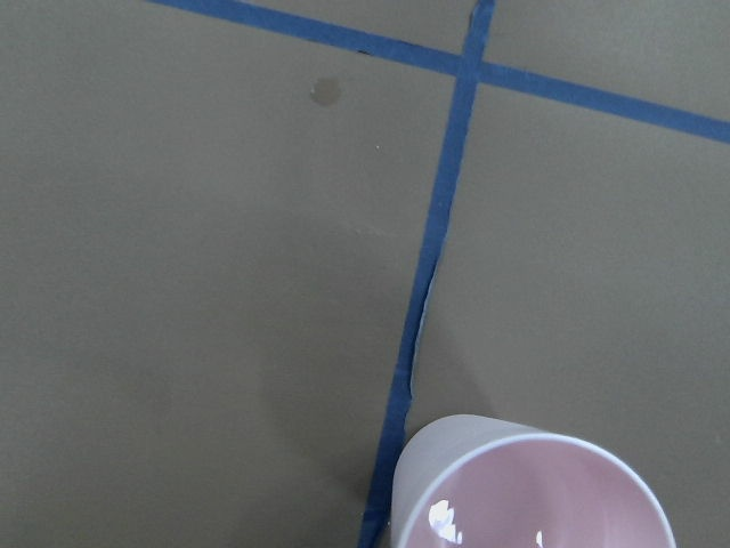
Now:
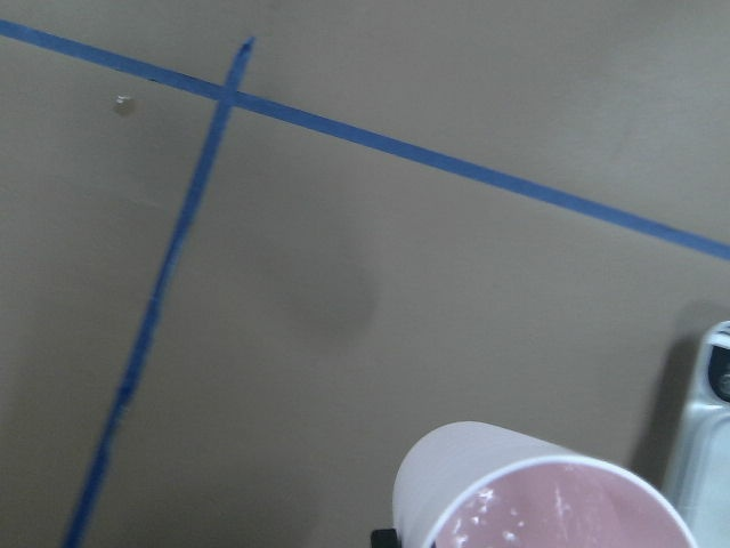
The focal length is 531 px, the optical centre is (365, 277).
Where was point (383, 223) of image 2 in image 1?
[705, 234]
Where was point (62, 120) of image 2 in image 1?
[235, 118]
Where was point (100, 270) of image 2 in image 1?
[315, 336]
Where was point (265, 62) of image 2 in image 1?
[516, 18]
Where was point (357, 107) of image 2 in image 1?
[649, 75]
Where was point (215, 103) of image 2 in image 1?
[453, 80]
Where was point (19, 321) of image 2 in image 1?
[200, 425]
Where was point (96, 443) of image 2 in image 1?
out of view
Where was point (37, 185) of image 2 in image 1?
[207, 217]
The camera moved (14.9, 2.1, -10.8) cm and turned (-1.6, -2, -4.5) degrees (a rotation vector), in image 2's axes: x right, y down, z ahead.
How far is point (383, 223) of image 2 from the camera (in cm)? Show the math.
Same point in image 1: (705, 234)
Lens distortion: small
Corrected for the turn = (705, 234) rotated by (1.6, 2, 4.5) degrees = (735, 246)
Parallax in x = 735 - 383 = 352 px
Pixels from centre = 735 - 365 = 370 px
Depth = (focal length * move right - pixels from centre * move ahead) / parallax = (531 * 14.9 - 370 * (-10.8)) / 352 = (7911.9 - (-3996)) / 352 = 11907.9 / 352 = 33.8 cm
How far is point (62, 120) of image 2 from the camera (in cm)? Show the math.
Same point in image 1: (235, 118)
Lens distortion: small
Corrected for the turn = (235, 118) rotated by (1.6, 2, 4.5) degrees = (267, 94)
Parallax in x = 267 - 62 = 205 px
Pixels from centre = 267 - 365 = -98 px
Depth = (focal length * move right - pixels from centre * move ahead) / parallax = (531 * 14.9 - (-98) * (-10.8)) / 205 = (7911.9 - 1058.4) / 205 = 6853.5 / 205 = 33.4 cm
